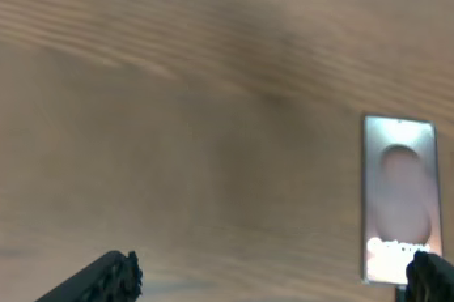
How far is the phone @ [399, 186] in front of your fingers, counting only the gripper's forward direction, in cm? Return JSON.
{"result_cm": 27.7}
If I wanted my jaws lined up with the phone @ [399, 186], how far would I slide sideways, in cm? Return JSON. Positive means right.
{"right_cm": 12.3}
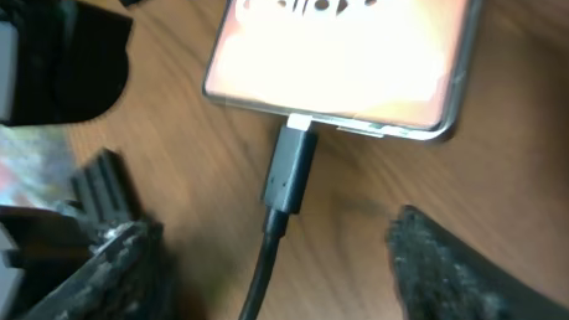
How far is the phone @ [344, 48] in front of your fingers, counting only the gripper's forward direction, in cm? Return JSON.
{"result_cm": 2.7}
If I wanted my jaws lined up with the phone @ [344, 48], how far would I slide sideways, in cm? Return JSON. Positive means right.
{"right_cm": 2.1}
